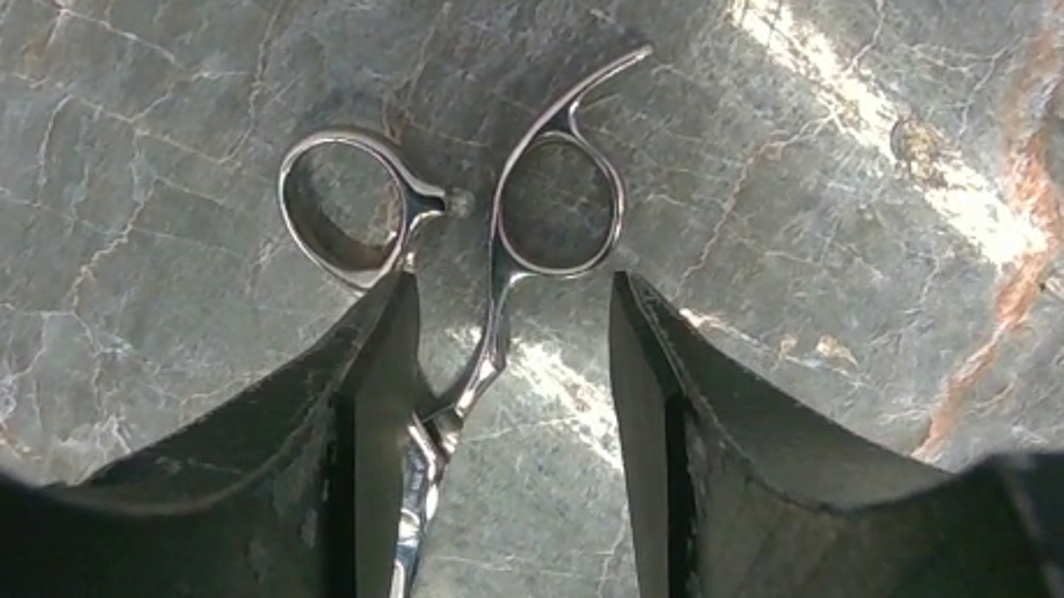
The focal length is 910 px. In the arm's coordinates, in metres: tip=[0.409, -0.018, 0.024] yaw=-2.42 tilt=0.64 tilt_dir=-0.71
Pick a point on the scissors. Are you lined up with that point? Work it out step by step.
Scissors: pixel (434, 427)
Going straight down, the gripper lands at: (521, 271)
Offset right in the picture ≈ -0.016 m
Offset up in the picture ≈ -0.032 m
Picture right, in the arm's axes = (cos(yaw), sin(yaw)) = (cos(-2.42), sin(-2.42)) = (-0.751, -0.661)
Picture up, in the arm's axes = (-sin(yaw), cos(yaw)) = (0.661, -0.751)
Move = offset right × picture right + offset up × picture up = -0.016 × (-0.751, -0.661) + (-0.032) × (0.661, -0.751) = (-0.009, 0.035) m
New position = tip + move = (0.409, -0.018) + (-0.009, 0.035) = (0.400, 0.017) m
Distance to move = √((-0.009)² + 0.035²) = 0.036 m
Lined up (within 0.02 m)? 0.036 ≥ 0.02, so no
